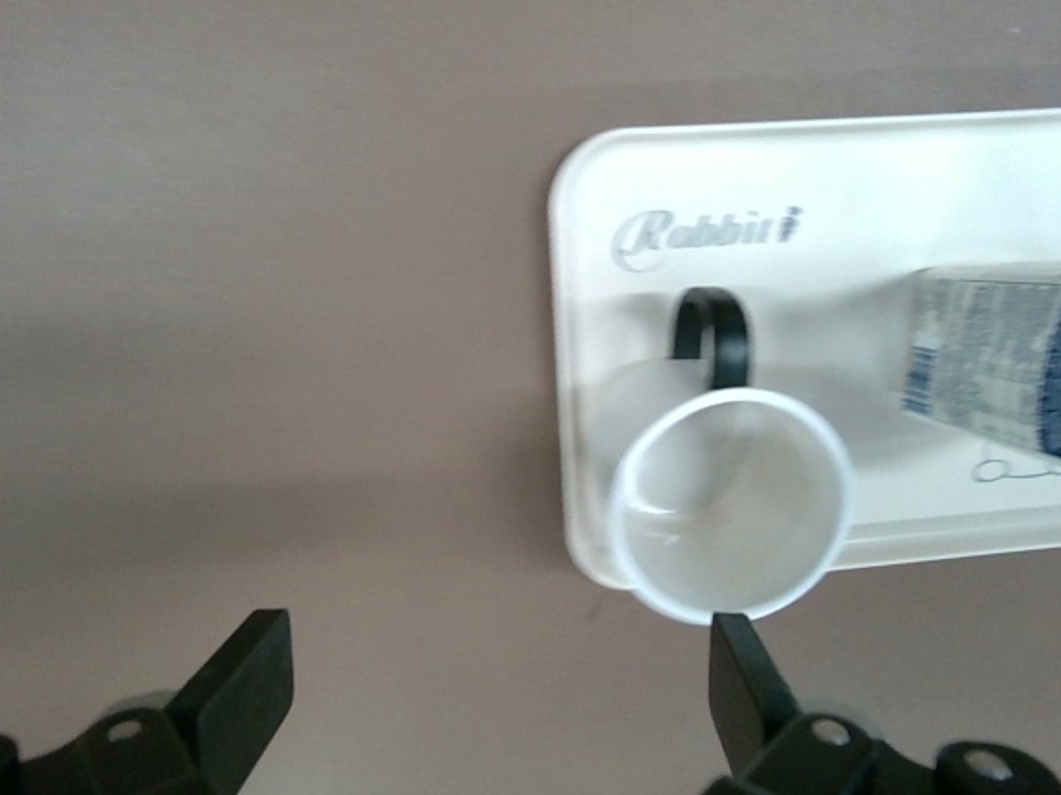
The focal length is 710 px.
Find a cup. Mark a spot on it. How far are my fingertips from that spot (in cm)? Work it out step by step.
Where the fingertips would meet: pixel (500, 651), depth ≈ 16.4 cm
Cup: pixel (724, 477), depth ≈ 35.5 cm
Forward = object depth - fingertip depth = 35.5 - 16.4 = 19.1 cm
Right of the fingertips ≈ 10.0 cm
Down from the fingertips ≈ -1.5 cm
Total distance = √(forward² + right² + down²) = √(19.1² + 10.0² + (-1.5)²) = 21.6 cm
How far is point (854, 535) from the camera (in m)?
0.370
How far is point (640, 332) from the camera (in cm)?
33.5
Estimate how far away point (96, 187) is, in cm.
30.3
